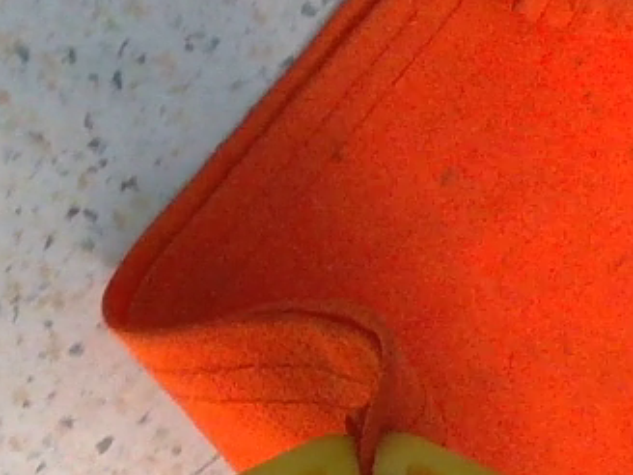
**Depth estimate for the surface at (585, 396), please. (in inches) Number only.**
7.2

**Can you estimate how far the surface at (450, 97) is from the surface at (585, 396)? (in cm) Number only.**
8.1

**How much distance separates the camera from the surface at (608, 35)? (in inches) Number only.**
6.7

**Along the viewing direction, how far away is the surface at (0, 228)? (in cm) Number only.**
14.1

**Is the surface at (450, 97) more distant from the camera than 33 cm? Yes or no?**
no

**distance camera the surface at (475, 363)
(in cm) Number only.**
17.3

